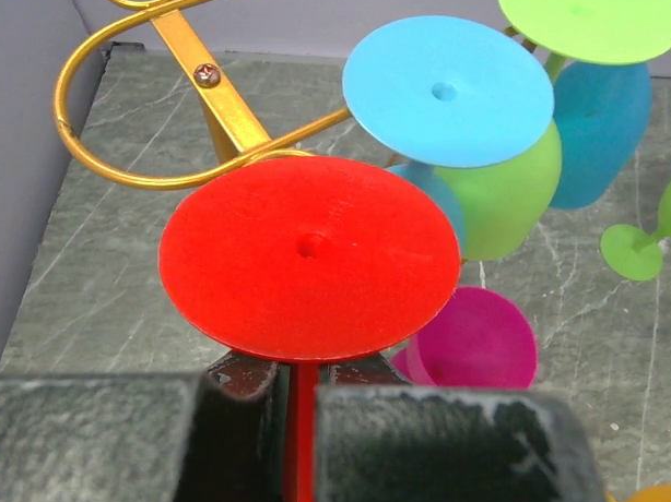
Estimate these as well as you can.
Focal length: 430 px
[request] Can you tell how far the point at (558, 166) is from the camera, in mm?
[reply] 253 mm.
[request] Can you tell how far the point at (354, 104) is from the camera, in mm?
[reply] 145 mm.
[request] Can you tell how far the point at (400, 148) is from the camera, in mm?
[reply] 137 mm.
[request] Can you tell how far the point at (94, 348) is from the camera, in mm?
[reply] 434 mm.
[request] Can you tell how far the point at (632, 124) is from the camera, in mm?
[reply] 261 mm.
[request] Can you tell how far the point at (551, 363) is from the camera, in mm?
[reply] 448 mm.
